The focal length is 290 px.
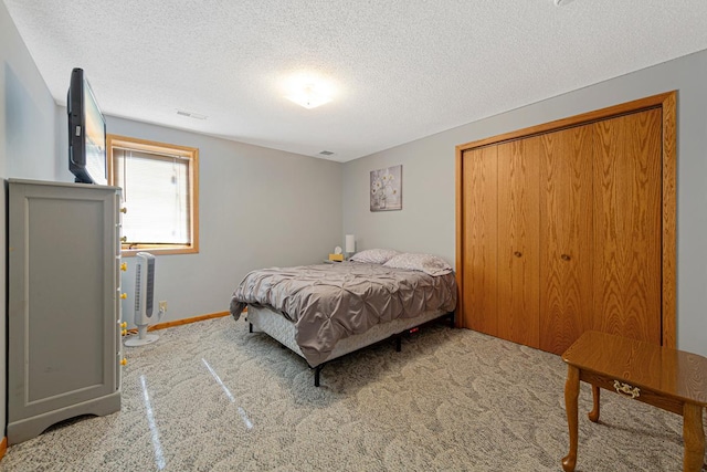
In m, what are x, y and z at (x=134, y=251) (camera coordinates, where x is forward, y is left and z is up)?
(3.19, 2.44, -0.17)

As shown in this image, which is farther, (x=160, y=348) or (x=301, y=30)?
(x=160, y=348)

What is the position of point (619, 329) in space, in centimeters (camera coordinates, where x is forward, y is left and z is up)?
(233, -216, -76)

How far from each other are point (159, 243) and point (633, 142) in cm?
476

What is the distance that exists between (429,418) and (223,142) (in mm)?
3813

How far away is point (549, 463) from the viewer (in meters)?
1.41

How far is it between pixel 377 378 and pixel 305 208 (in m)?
3.02

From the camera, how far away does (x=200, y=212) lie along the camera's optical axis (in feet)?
11.9

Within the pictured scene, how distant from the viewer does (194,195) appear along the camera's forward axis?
3.57m

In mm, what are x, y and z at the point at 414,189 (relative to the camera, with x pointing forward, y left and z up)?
(3875, -827, 626)

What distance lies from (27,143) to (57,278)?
3.51ft

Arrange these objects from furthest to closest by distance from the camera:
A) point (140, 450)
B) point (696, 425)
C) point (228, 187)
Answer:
point (228, 187)
point (140, 450)
point (696, 425)

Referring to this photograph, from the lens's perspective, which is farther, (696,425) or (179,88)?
(179,88)

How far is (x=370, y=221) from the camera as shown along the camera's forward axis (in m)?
4.57

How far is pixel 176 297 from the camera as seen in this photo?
3.46m

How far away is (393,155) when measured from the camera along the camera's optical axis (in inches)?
164

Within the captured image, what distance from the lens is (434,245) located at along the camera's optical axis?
3643 millimetres

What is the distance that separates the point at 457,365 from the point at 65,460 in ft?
8.34

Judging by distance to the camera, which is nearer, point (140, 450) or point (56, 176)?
point (140, 450)

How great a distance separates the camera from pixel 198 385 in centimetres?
214

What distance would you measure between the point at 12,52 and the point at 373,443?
302 centimetres

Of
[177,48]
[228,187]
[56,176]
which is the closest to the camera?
[177,48]

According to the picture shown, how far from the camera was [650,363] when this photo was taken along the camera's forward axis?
1.35 m
